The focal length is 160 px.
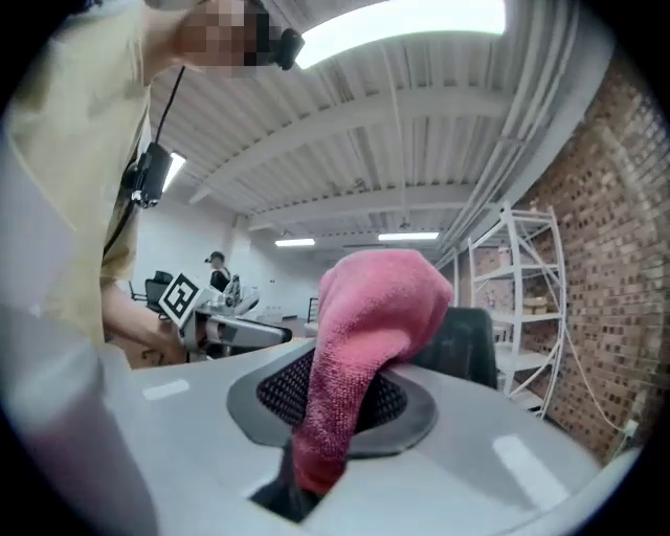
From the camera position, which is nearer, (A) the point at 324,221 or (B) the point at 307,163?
(B) the point at 307,163

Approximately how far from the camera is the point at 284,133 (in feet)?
4.709

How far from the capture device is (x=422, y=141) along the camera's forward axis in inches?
58.61

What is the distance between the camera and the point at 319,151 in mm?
1852

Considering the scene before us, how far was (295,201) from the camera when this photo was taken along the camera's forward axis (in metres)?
3.116

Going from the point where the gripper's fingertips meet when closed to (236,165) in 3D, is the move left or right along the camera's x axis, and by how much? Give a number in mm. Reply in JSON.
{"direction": "left", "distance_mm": 1418}

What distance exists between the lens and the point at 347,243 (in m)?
4.575

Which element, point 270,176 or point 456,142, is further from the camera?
point 270,176

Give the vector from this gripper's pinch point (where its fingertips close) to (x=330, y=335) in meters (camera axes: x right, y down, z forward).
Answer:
(0.004, -0.016, -0.030)

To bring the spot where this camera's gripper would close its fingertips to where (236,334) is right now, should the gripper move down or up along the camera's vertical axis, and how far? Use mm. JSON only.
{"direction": "down", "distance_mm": 41}

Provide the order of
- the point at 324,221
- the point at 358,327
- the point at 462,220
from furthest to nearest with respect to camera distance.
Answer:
the point at 324,221
the point at 462,220
the point at 358,327

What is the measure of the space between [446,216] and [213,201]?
533.0cm

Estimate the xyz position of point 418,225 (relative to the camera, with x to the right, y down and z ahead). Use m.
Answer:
(2.030, -0.939, 3.620)

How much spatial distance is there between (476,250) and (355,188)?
2.724 metres

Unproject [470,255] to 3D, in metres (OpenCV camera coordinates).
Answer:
(1.785, -0.097, 1.732)

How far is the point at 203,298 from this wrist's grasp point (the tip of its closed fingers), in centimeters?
19.1

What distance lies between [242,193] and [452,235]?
15.337 feet

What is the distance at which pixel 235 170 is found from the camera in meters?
1.807

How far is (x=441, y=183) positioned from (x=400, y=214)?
1160 millimetres

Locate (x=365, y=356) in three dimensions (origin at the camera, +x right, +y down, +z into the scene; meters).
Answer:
(0.015, 0.047, 0.071)

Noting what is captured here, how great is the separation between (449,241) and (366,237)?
2.174m

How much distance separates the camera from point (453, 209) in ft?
8.881

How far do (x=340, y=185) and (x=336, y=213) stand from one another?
1.591 feet

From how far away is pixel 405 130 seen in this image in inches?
54.68

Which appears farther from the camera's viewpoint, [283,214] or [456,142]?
[283,214]

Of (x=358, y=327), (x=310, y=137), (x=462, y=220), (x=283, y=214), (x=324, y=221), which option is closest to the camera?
(x=358, y=327)

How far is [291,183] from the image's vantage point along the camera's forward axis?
2562mm
